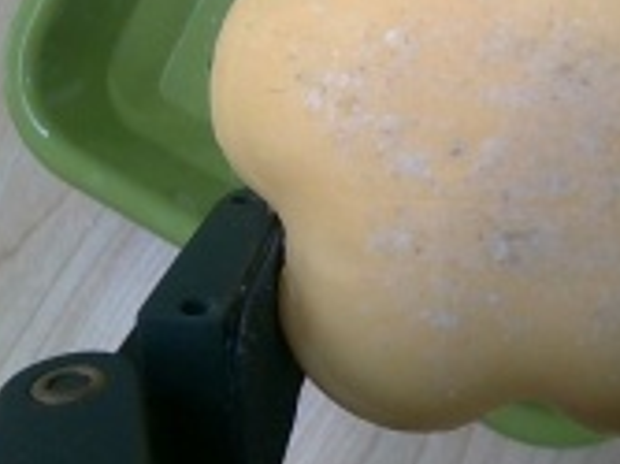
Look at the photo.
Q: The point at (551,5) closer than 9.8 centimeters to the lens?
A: yes
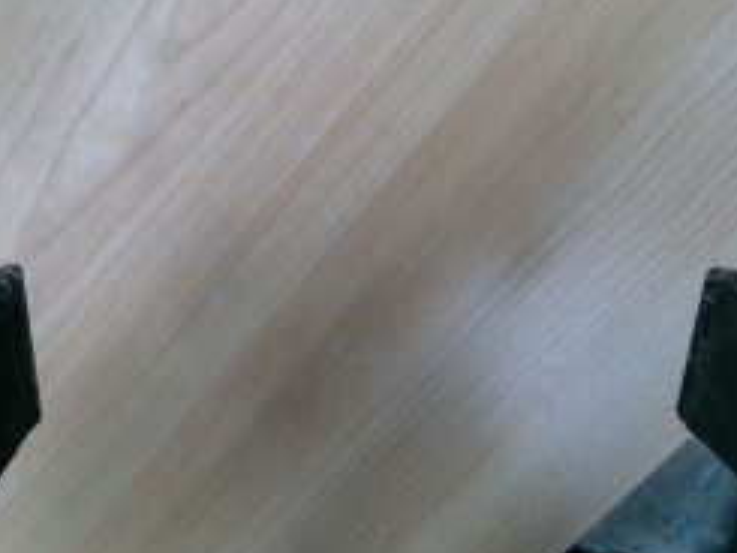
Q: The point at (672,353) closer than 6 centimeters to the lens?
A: no
